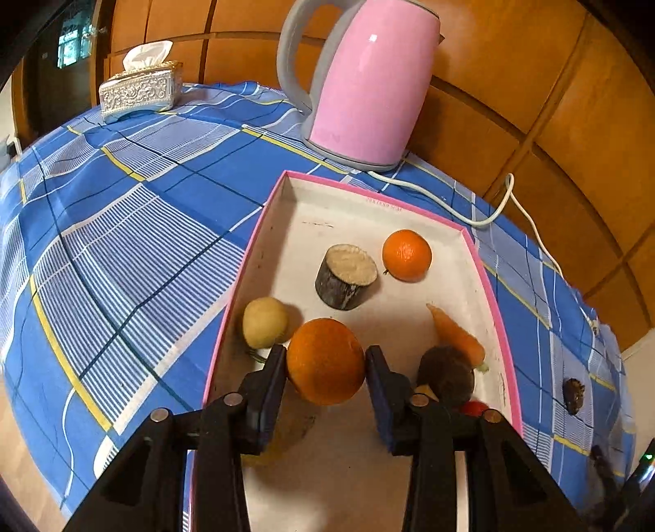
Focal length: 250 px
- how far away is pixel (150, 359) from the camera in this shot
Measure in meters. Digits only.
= 0.112
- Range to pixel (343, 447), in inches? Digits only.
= 4.5
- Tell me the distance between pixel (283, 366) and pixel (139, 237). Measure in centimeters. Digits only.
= 15.8
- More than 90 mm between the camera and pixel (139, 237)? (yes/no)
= yes
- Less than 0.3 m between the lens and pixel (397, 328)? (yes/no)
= yes
